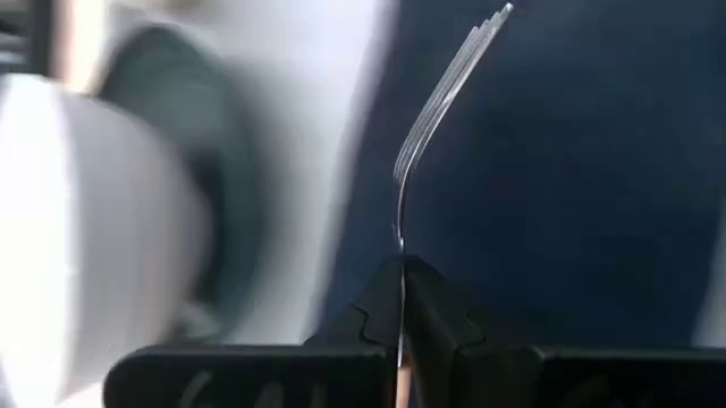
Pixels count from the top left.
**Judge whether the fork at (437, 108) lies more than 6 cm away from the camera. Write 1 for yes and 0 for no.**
1

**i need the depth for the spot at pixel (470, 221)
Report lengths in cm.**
12.0 cm

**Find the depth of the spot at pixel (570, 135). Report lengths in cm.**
10.2 cm

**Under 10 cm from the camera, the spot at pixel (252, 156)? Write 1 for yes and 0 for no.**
0

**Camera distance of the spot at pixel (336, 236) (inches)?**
6.1 in

